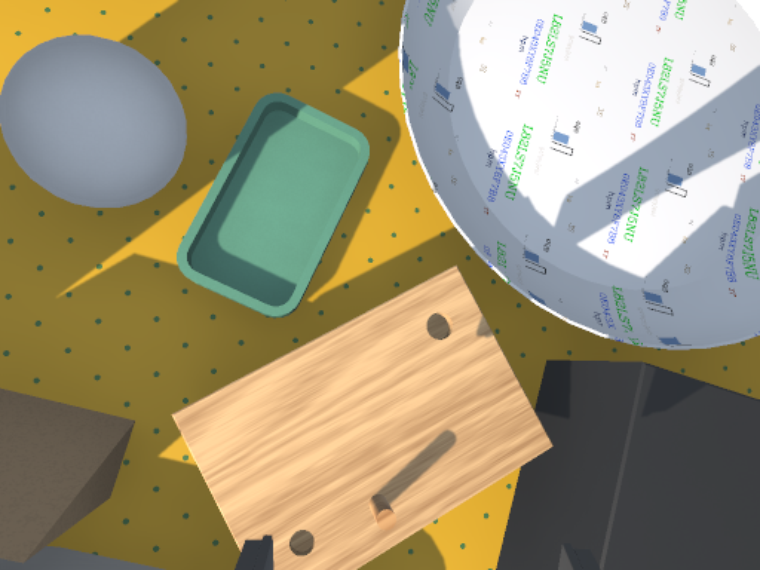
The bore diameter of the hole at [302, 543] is 8 millimeters.
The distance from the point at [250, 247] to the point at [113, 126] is 66 millimeters.
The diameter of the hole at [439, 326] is 9 millimeters.
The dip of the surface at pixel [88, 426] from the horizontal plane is 66 degrees.
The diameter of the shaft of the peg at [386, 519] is 6 millimeters.
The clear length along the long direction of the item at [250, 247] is 76 millimeters.
